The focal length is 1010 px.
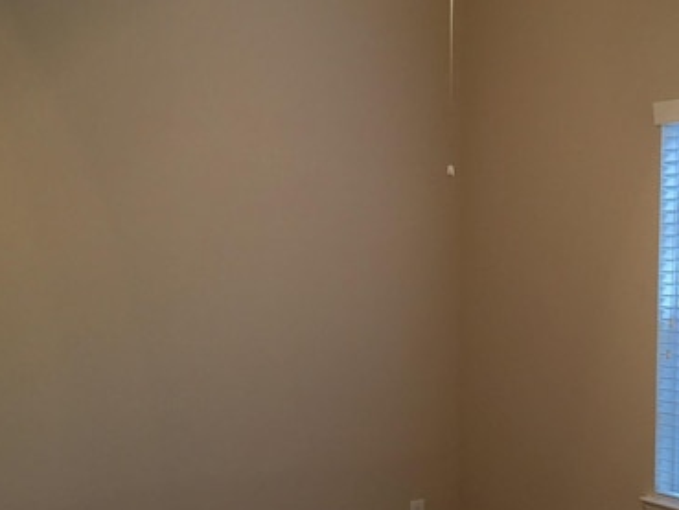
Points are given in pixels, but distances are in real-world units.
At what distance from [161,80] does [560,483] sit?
2.12 meters

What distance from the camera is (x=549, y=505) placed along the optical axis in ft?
12.8

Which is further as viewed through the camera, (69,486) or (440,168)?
(440,168)

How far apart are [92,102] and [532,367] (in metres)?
1.92

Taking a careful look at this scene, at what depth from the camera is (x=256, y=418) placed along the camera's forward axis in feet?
12.7

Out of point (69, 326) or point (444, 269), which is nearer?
point (69, 326)

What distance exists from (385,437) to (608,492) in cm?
97

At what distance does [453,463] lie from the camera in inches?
172

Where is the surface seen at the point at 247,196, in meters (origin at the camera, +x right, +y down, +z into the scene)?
(-0.34, -0.22, 3.84)

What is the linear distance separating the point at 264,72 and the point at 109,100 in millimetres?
603

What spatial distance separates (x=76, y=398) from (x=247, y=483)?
2.43ft

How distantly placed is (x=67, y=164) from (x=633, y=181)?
1952mm

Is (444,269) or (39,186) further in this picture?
(444,269)

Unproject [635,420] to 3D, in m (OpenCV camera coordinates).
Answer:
(1.07, 0.59, 3.54)

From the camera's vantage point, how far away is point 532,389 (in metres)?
3.99

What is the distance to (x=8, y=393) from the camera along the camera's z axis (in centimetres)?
340

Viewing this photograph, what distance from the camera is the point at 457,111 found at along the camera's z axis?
14.3 feet

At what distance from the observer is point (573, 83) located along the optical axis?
150 inches

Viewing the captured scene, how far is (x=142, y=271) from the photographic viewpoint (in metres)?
3.63

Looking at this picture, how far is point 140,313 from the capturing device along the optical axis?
11.9 feet

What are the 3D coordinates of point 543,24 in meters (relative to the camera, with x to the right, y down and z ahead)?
(0.79, -0.89, 3.94)
